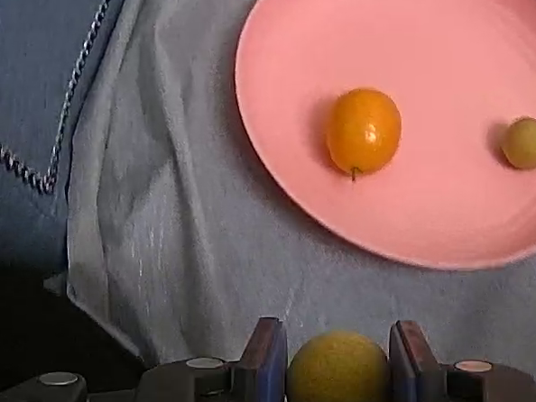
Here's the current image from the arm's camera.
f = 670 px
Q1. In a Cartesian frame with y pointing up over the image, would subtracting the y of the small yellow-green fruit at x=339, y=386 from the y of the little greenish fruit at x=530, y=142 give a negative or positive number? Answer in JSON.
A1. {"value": "positive"}

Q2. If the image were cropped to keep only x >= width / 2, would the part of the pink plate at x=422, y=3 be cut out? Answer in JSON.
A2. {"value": "no"}

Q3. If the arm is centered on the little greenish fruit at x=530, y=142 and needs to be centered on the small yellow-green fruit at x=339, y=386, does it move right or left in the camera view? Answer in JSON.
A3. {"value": "left"}

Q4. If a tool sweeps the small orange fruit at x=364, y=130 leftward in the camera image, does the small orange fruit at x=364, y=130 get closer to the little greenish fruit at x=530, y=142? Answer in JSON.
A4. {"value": "no"}

